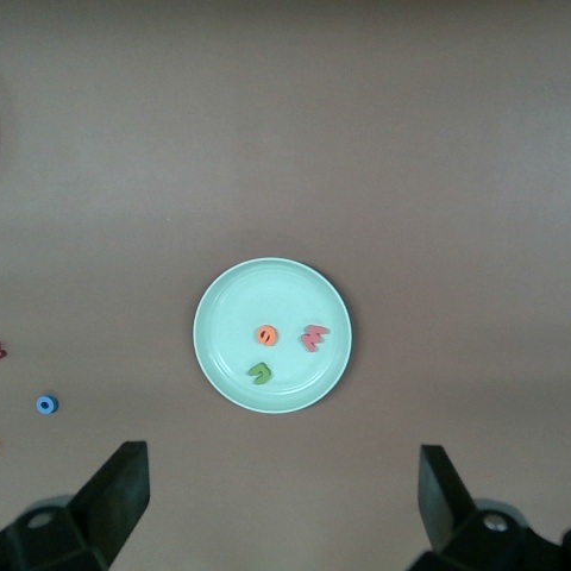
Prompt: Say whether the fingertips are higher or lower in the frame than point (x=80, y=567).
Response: higher

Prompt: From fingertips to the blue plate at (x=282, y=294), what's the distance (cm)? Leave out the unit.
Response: 42.2

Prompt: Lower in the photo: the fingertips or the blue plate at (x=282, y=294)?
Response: the fingertips

